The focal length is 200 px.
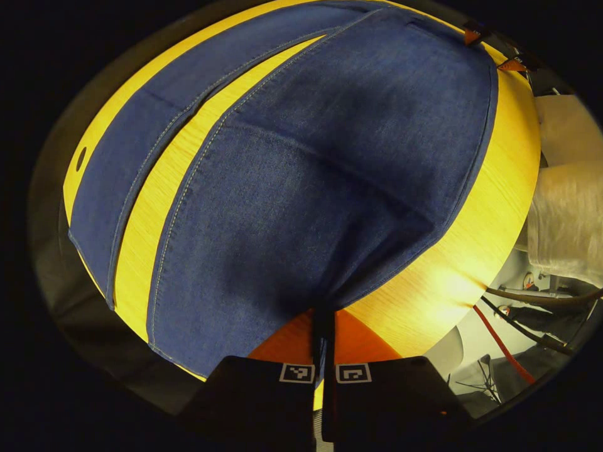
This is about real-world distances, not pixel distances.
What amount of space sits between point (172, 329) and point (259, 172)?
209 mm

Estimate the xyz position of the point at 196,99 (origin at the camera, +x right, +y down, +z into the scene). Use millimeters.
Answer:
(-111, -144, 144)

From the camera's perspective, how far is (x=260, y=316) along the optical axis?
14.3cm

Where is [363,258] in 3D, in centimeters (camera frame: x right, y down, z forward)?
(4.2, 2.6, 13.1)

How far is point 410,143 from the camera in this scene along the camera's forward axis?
0.120 metres

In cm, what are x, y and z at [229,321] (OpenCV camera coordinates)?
(-6.5, 9.1, 14.8)

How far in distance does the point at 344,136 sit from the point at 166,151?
0.174 metres

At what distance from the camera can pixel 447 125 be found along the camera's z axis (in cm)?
11.3

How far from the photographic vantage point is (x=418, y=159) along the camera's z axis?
0.392ft

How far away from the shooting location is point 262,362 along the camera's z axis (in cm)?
6.6

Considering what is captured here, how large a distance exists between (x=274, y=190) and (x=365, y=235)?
0.236 ft

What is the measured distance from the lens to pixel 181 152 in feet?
0.511

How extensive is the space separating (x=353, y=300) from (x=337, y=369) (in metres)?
0.075

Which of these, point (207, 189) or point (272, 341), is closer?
point (272, 341)

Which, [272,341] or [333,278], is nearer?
[272,341]

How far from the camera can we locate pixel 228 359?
0.214 feet

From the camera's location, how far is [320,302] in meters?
0.136

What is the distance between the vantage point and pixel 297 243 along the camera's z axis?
137mm

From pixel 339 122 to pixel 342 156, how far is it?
31 millimetres

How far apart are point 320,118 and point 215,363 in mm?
283
